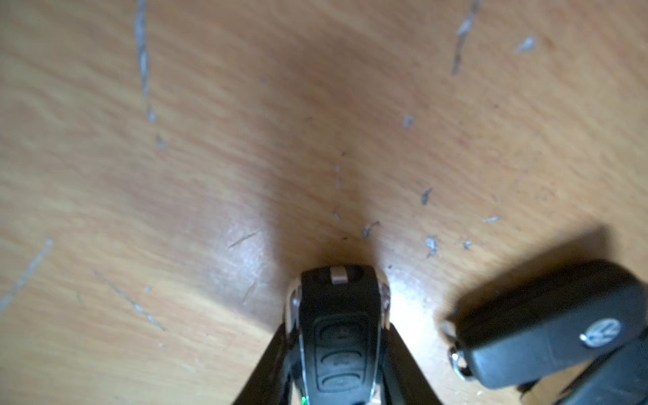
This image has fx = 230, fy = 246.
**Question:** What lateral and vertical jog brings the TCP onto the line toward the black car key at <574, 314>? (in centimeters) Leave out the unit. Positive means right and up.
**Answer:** +8.7, +1.9

